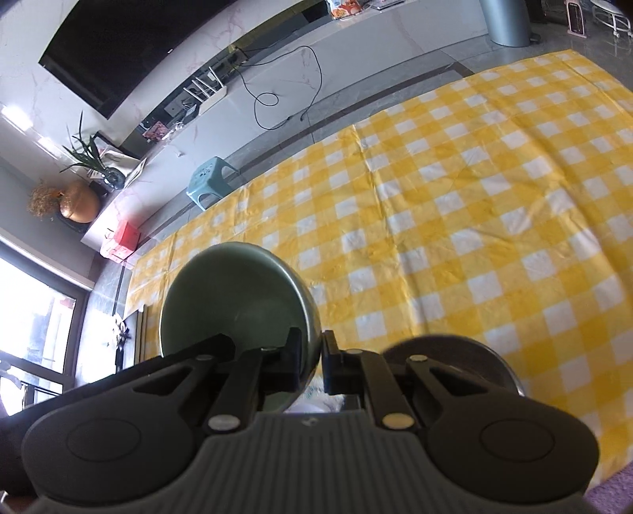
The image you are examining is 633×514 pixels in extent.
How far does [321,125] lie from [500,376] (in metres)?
1.342

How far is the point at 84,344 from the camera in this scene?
6.049 feet

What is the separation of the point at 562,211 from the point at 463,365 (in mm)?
229

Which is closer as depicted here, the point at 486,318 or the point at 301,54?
the point at 486,318

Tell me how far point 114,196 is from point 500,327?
2.246 meters

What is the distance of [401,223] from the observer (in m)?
0.344

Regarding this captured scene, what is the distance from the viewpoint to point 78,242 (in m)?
2.016

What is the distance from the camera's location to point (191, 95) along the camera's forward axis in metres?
1.410

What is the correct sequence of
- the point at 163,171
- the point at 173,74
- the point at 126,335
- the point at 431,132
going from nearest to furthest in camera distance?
1. the point at 431,132
2. the point at 126,335
3. the point at 173,74
4. the point at 163,171

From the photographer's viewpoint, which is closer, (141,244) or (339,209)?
(339,209)

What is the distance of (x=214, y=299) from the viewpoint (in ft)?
0.530

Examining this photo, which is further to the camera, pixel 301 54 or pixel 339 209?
pixel 301 54

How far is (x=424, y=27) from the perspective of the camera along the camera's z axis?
1.017 metres

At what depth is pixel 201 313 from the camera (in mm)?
160

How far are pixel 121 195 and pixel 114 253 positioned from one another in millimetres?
419

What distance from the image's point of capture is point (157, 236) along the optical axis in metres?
1.682

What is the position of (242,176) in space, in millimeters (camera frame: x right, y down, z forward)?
(-345, -444, 1397)

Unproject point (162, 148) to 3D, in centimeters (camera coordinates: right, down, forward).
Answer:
(-87.7, -69.4, 148.3)

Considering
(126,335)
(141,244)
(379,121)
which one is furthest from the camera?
(141,244)

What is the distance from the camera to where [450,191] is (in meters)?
0.326

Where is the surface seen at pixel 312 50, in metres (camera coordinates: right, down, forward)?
(0.004, -1.022, 1.127)

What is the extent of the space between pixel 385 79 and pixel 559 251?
4.359 feet

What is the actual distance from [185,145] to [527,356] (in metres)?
1.744
